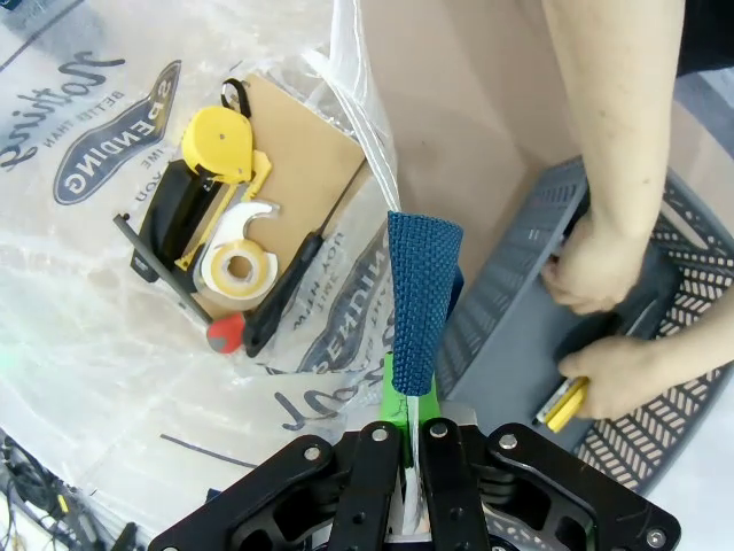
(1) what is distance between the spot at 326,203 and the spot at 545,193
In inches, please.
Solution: My estimate is 7.3 inches.
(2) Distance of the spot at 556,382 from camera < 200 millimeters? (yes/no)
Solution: No.
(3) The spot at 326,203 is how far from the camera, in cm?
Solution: The depth is 34.9 centimeters.
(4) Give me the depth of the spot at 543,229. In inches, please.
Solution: Its depth is about 11.0 inches.
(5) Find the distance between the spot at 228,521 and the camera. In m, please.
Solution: Somewhere near 0.072 meters.
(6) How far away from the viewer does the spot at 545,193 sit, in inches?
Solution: Estimated at 12.7 inches.
